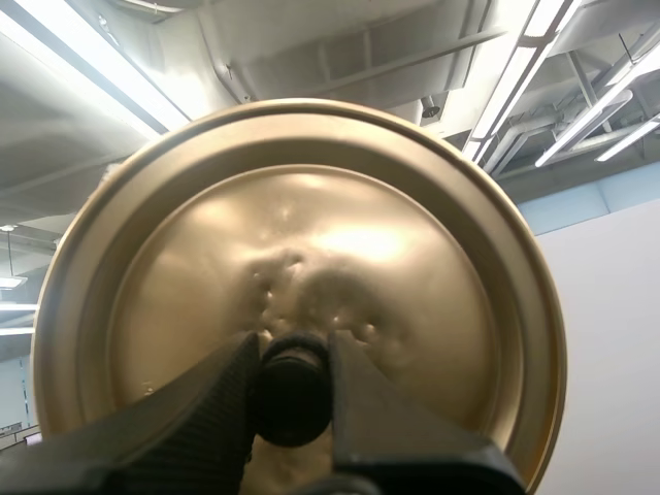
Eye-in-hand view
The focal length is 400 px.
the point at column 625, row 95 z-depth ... 120.2 in.
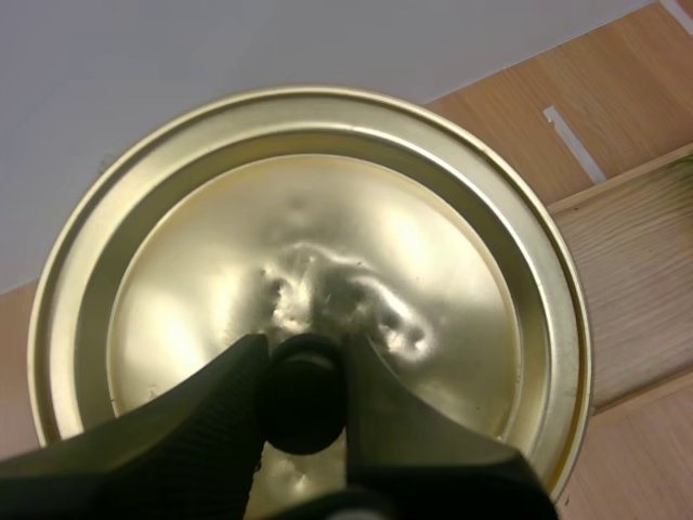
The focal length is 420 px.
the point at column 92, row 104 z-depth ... 17.4 in.
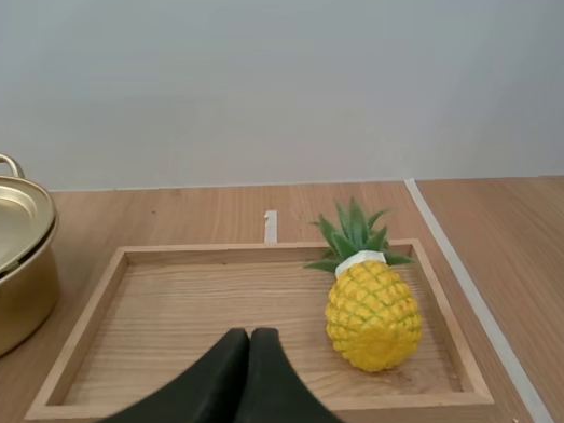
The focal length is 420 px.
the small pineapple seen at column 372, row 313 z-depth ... 9.3 in.
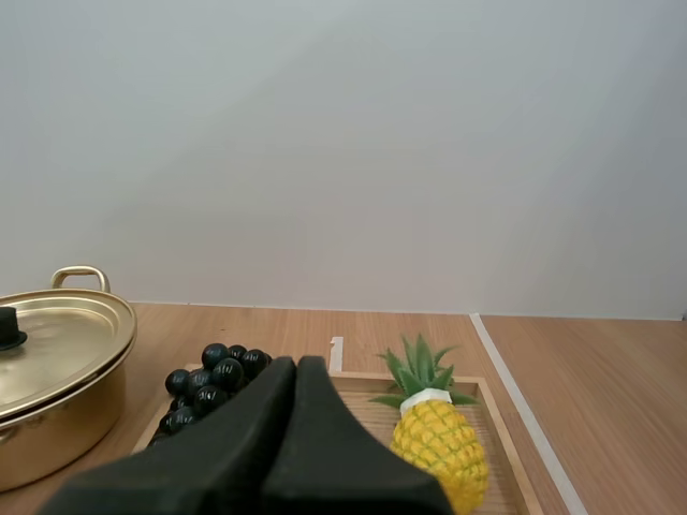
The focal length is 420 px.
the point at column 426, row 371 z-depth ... 12.0 in.
